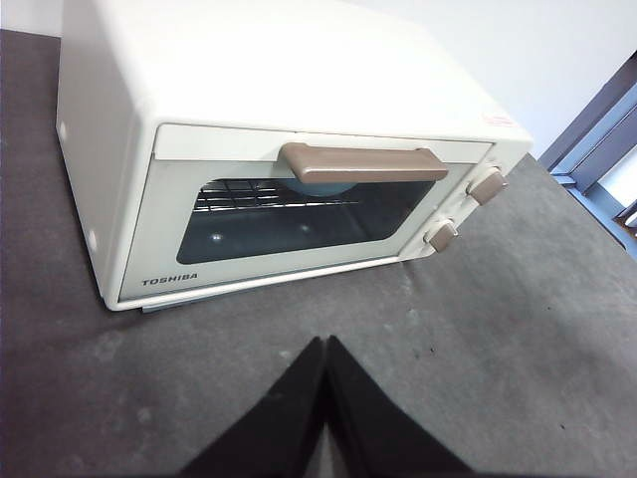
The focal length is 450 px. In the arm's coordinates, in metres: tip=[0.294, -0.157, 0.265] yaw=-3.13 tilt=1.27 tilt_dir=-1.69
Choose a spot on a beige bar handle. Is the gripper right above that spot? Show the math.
Beige bar handle: at (313, 163)
Where the gripper would land: below the image
Offset right in the image ≈ 0.005 m
Offset up in the image ≈ 0.162 m
Image right, in the arm's axes = (cos(yaw), sin(yaw)) = (cos(-3.13), sin(-3.13)) = (-1.000, -0.012)
Image up, in the arm's axes = (-sin(yaw), cos(yaw)) = (0.012, -1.000)
Move = offset right * image right + offset up * image up = 0.005 * (-1.000, -0.012) + 0.162 * (0.012, -1.000) = (-0.003, -0.162) m
Target = tip + move = (0.294, -0.157) + (-0.003, -0.162) = (0.291, -0.319) m
Length of the move = sqrt((-0.003)^2 + (-0.162)^2) = 0.162 m
Lined up (within 0.02 m)? 0.162 >= 0.02, so no
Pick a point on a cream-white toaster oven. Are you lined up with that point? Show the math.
Cream-white toaster oven: at (253, 143)
Where the gripper would land: below the image
Offset right in the image ≈ -0.031 m
Offset up in the image ≈ 0.161 m
Image right, in the arm's axes = (cos(yaw), sin(yaw)) = (cos(-3.13), sin(-3.13)) = (-1.000, -0.012)
Image up, in the arm's axes = (-sin(yaw), cos(yaw)) = (0.012, -1.000)
Move = offset right * image right + offset up * image up = -0.031 * (-1.000, -0.012) + 0.161 * (0.012, -1.000) = (0.033, -0.161) m
Target = tip + move = (0.294, -0.157) + (0.033, -0.161) = (0.327, -0.318) m
Length of the move = sqrt(0.033^2 + (-0.161)^2) = 0.164 m
Lined up (within 0.02 m)? 0.164 >= 0.02, so no
